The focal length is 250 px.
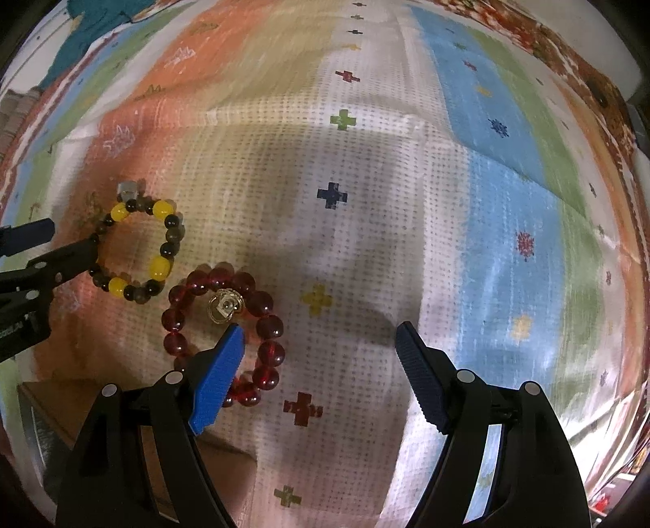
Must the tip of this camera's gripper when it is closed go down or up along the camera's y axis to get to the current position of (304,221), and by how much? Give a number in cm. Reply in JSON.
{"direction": "up", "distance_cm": 6.0}

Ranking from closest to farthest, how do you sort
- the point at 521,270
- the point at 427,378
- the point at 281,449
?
the point at 427,378, the point at 281,449, the point at 521,270

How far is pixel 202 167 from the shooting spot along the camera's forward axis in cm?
13.8

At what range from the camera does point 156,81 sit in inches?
6.21

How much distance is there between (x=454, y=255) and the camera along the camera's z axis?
130 mm

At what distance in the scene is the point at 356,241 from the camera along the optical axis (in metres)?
0.130

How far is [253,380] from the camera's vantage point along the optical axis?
0.366 ft

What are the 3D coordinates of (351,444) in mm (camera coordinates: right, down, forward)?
(14, 93, 105)

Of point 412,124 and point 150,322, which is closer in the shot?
point 150,322

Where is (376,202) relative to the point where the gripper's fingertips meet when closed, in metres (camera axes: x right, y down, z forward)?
(0.028, -0.072, 0.005)

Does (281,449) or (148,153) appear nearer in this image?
(281,449)

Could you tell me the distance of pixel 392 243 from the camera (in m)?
0.130

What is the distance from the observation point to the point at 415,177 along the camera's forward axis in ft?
0.452

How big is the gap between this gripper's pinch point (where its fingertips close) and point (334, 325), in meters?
0.012

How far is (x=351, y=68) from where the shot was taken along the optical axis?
160mm

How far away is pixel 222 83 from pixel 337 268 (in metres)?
0.178

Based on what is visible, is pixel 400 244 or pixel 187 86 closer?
pixel 400 244

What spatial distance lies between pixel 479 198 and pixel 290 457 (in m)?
0.191

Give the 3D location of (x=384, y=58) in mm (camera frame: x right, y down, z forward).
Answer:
(56, -193, 168)

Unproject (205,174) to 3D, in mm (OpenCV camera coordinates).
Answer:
(-74, -57, 137)

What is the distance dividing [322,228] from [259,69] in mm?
159

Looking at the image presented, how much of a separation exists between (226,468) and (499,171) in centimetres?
26.0

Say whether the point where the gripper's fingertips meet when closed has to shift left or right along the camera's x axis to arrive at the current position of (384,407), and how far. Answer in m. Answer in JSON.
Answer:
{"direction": "right", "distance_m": 0.030}

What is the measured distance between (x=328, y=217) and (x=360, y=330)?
61 mm

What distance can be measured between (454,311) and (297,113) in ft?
0.514

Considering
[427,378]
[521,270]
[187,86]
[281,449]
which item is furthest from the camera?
[187,86]

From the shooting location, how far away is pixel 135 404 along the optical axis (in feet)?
0.186
